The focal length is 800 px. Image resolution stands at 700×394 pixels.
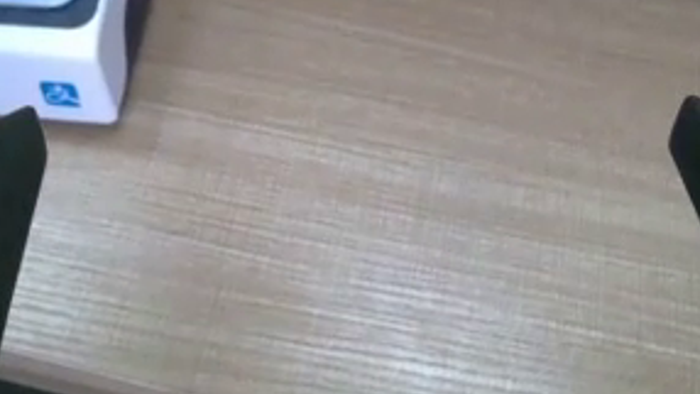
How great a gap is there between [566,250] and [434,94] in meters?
0.106

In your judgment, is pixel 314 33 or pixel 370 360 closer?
pixel 370 360

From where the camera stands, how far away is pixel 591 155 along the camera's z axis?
420 mm

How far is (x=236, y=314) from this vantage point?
0.360 metres

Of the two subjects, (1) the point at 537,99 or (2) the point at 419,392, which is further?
(1) the point at 537,99

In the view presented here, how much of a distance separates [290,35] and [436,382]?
7.91 inches

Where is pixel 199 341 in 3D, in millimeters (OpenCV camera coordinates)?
(-68, 64, 353)

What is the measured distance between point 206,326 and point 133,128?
111mm

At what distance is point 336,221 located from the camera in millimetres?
386

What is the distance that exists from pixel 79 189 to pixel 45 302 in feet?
0.190

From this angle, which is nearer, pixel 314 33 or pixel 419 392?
pixel 419 392

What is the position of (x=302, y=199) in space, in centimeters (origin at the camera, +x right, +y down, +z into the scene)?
(-2.4, 0.1, 39.0)

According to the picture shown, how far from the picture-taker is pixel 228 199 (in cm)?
38.5

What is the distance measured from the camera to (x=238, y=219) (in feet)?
1.251

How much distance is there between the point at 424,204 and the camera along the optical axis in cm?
39.7

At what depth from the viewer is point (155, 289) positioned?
36.1 centimetres

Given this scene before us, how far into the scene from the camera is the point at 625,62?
45.1 centimetres

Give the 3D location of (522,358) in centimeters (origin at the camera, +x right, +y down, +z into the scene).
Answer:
(7.6, 7.2, 36.6)

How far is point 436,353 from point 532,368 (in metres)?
0.043

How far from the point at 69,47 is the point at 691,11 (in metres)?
0.349

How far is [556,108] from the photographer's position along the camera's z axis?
431 mm
